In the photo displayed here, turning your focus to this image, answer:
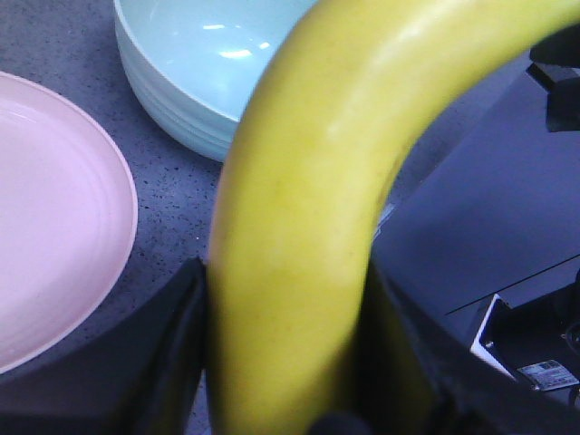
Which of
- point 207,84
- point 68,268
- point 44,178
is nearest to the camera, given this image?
point 68,268

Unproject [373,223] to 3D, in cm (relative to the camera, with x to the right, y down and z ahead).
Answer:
(1.9, 0.6, 10.2)

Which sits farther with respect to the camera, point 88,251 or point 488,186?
point 488,186

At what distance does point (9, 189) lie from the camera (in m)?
0.278

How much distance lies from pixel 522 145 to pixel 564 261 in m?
0.324

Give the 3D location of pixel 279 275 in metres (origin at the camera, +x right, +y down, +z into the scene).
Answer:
(-0.002, 0.016, 0.093)

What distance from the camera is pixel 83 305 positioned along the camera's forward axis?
24.5 cm

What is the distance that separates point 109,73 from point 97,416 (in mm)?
355

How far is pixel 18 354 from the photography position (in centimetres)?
21.9

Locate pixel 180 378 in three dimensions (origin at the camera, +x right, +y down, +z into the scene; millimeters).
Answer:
(-22, 36, 90)

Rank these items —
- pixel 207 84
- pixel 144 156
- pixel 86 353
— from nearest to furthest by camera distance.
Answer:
pixel 86 353
pixel 144 156
pixel 207 84

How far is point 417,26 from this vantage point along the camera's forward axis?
8.9 cm

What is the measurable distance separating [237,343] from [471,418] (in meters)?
0.052

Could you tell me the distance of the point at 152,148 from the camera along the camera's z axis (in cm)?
34.4

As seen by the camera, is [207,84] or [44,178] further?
[207,84]

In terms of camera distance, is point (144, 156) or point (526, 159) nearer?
point (144, 156)

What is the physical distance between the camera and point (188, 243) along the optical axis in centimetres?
31.6

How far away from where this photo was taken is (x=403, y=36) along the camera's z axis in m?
0.089

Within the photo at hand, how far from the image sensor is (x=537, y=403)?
6.5 centimetres

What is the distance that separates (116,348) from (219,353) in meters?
0.031

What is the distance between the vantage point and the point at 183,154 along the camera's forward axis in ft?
1.160

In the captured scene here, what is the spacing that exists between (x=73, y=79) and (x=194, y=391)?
31.0cm

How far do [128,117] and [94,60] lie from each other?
0.199ft
